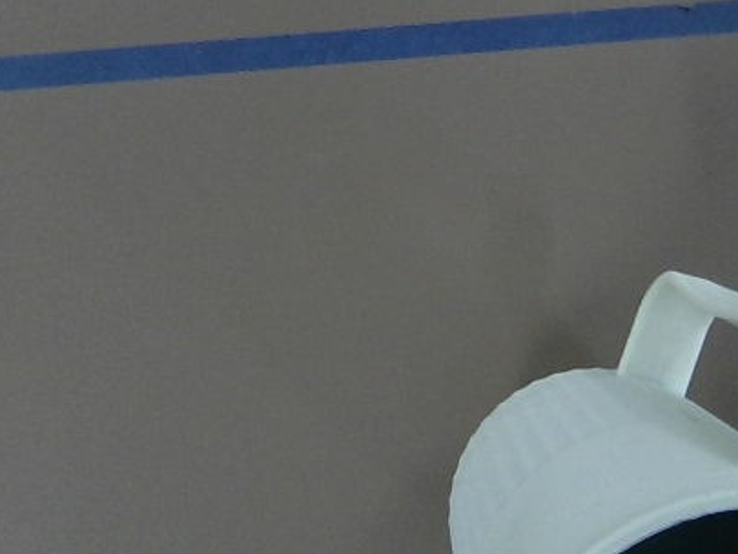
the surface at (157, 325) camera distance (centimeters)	25.8
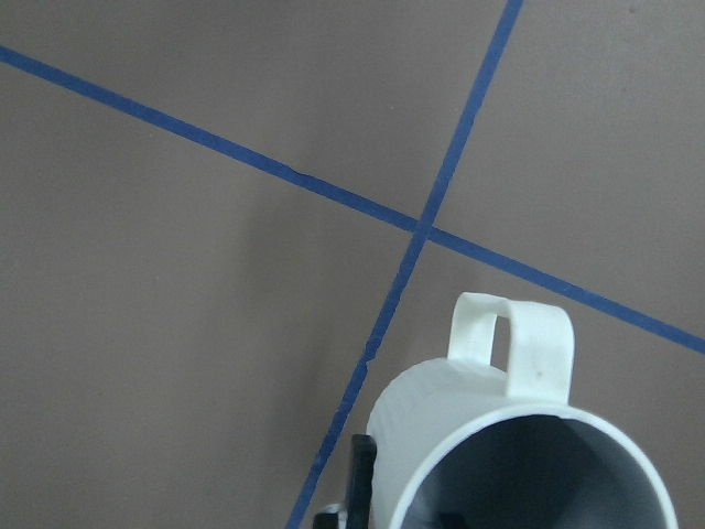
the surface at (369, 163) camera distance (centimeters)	35.1
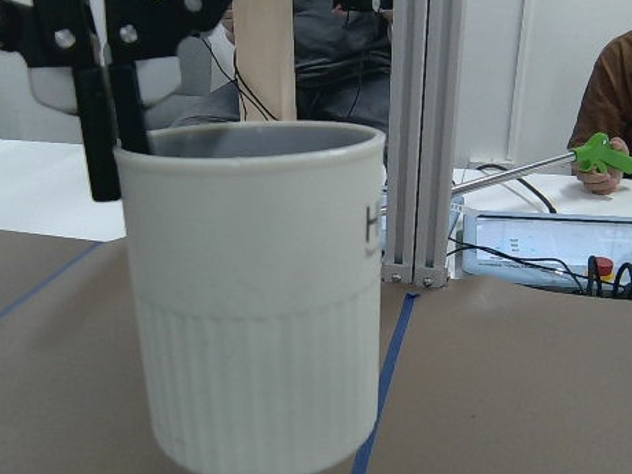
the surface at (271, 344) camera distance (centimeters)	20.6
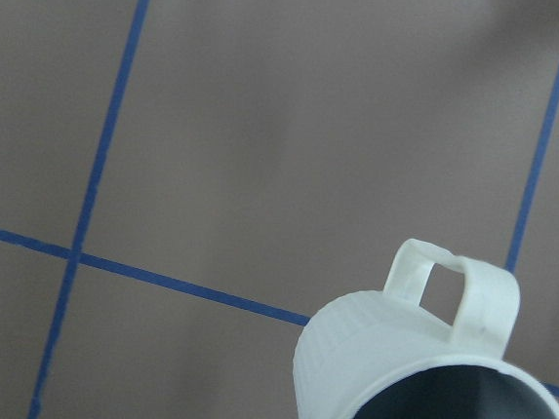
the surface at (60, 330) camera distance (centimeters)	41.2
